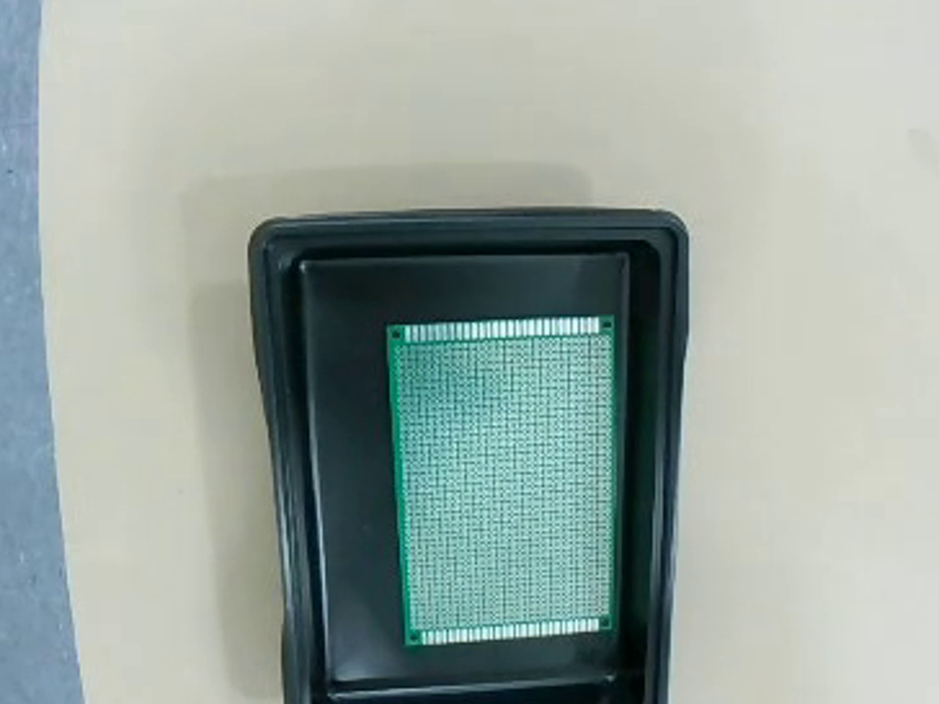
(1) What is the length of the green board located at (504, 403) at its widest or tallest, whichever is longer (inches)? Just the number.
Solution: 4.7
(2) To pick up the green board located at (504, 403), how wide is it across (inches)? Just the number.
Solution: 3.1
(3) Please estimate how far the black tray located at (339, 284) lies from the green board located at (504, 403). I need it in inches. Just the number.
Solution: 2.8
